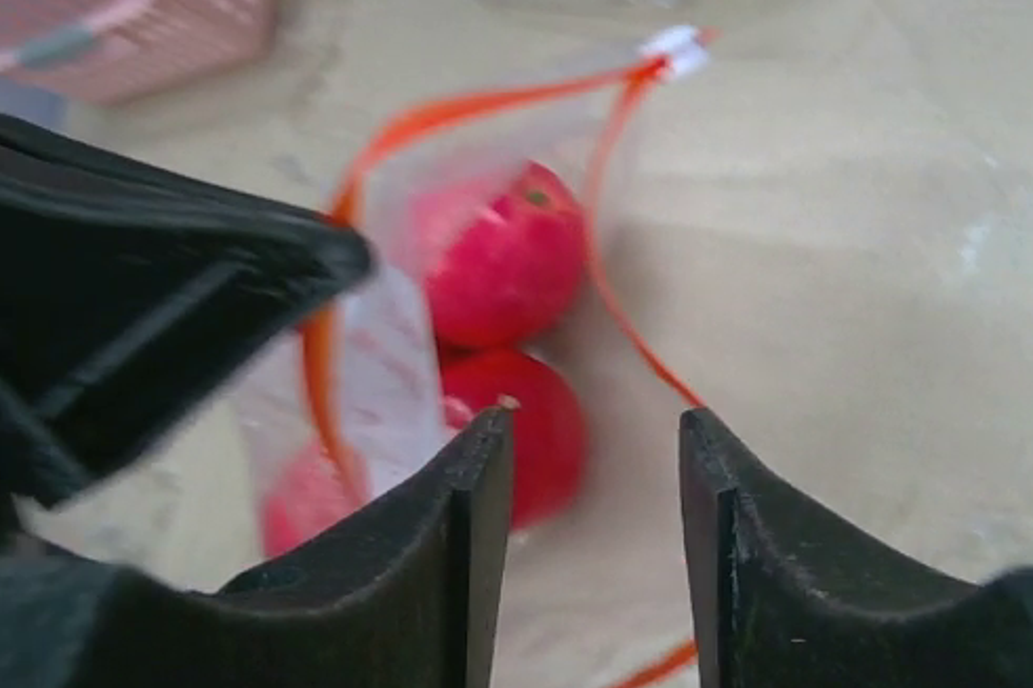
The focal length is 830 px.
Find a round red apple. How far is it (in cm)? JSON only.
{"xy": [508, 379], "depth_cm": 32.8}
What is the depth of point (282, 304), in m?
0.188
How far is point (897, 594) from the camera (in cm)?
6.9
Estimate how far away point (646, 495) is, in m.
0.342
